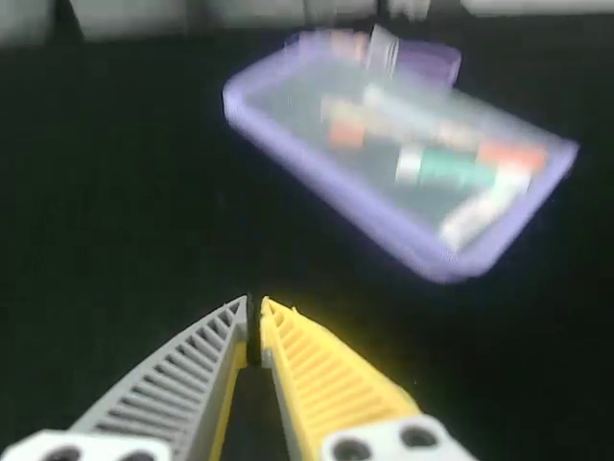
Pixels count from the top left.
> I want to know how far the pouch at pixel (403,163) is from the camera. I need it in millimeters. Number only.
317
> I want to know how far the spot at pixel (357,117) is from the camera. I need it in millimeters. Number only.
349
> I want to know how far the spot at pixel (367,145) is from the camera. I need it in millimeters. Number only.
328
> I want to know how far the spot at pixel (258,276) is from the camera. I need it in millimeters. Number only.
262
